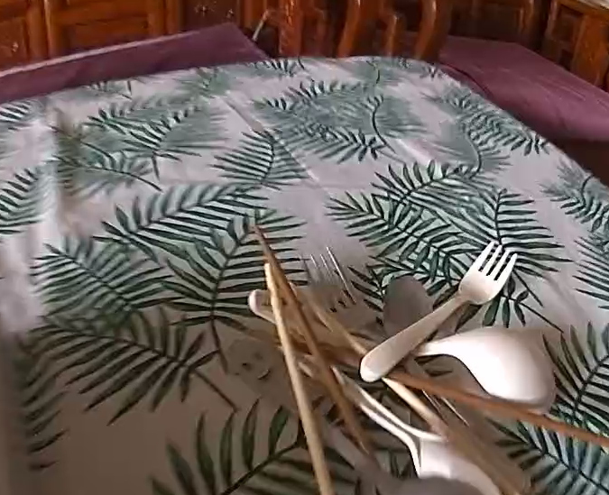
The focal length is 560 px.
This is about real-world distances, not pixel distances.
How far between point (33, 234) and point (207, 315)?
15.5 cm

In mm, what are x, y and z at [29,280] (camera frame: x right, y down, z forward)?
(-170, 14, 316)

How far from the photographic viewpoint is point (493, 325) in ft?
1.030

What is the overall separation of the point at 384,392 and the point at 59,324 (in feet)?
0.590

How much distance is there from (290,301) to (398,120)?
324mm

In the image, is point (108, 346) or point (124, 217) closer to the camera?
point (108, 346)

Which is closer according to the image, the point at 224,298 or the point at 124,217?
the point at 224,298

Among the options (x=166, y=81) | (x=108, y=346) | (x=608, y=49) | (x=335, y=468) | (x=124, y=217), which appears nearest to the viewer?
(x=335, y=468)

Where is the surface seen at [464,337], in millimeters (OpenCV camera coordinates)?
(82, 45, 275)

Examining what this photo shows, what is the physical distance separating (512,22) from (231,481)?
5.172 feet

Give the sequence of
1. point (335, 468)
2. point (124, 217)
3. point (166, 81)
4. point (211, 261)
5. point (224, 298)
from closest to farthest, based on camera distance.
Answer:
point (335, 468) → point (224, 298) → point (211, 261) → point (124, 217) → point (166, 81)

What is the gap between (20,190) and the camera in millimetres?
405

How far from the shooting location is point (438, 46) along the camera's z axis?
82.7 cm

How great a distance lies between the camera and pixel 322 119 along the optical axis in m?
0.535

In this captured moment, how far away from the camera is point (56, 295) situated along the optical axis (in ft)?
1.002

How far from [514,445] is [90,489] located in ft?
0.655

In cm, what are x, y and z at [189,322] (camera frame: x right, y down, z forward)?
(-6.3, 3.9, 29.5)

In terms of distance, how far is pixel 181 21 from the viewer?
1177 mm

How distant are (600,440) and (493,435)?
2.44 inches

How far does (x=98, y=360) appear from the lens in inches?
10.56

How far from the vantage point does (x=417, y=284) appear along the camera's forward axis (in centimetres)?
30.9

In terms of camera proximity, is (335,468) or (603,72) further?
(603,72)

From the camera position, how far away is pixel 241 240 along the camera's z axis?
1.176ft
